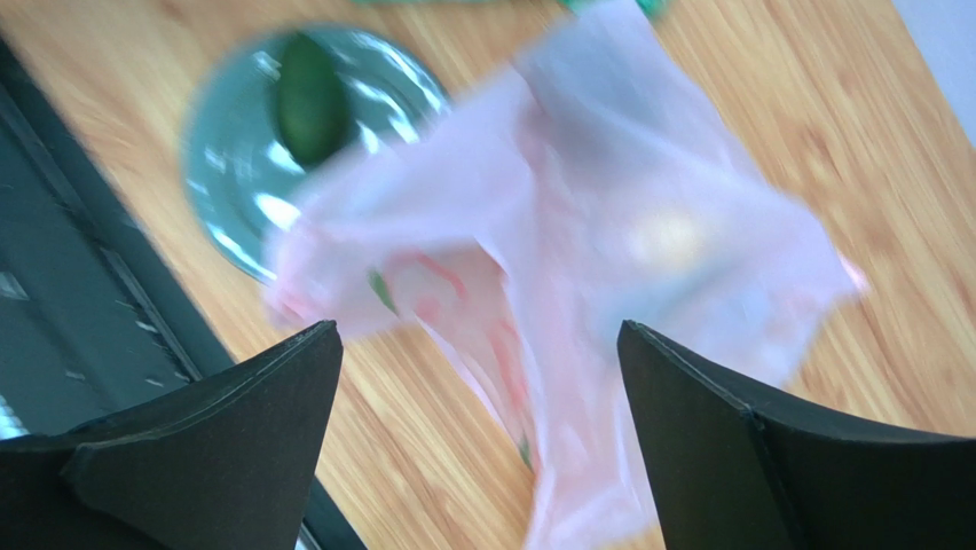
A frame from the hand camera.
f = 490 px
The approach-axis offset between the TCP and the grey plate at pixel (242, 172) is 22.5 cm.
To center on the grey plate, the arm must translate left.
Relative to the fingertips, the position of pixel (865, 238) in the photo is higher.
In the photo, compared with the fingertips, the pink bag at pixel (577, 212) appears higher.
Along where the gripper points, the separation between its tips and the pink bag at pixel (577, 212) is 19.9 cm.
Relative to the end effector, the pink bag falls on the right.
